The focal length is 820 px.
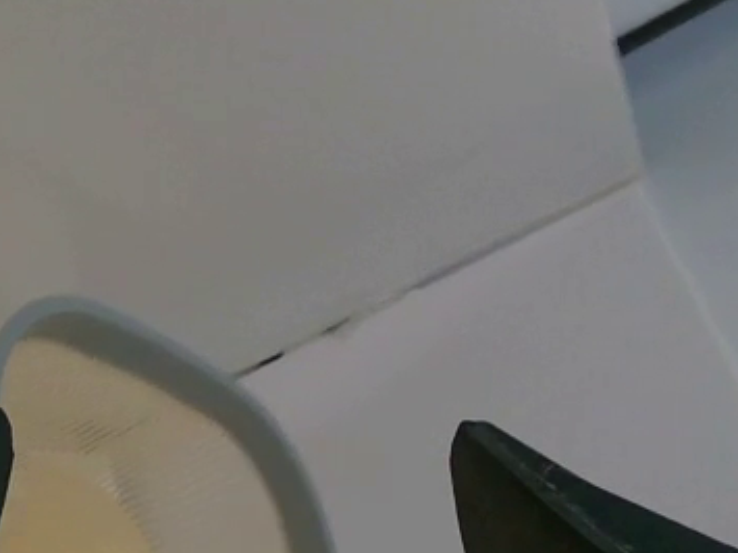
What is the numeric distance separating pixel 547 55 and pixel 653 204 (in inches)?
9.40

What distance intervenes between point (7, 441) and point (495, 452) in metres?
0.090

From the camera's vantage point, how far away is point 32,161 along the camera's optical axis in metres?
0.418

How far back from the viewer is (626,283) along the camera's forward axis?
27.19 inches

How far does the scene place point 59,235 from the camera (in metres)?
0.487

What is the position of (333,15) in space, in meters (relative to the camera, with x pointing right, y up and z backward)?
(-0.018, 0.127, -0.411)

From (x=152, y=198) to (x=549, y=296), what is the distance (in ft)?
1.190

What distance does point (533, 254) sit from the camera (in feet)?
2.382

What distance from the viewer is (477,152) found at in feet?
1.911

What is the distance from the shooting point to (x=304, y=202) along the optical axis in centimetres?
55.7

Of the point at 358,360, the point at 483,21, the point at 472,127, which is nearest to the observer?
the point at 483,21

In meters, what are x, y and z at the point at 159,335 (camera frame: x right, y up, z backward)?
(-0.097, -0.027, -0.369)

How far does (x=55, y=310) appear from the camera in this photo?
295mm

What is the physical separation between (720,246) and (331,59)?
385 millimetres

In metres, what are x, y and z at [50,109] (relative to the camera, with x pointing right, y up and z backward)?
(-0.156, 0.082, -0.391)

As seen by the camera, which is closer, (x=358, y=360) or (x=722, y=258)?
(x=722, y=258)

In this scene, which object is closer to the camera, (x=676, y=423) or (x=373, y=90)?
(x=373, y=90)

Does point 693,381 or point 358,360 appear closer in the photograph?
point 693,381

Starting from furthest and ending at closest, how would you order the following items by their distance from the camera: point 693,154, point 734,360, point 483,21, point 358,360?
1. point 358,360
2. point 693,154
3. point 734,360
4. point 483,21

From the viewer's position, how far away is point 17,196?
17.32 inches

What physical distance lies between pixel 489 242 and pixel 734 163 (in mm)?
195

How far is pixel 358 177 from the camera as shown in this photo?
553mm

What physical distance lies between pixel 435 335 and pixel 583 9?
32.5 cm
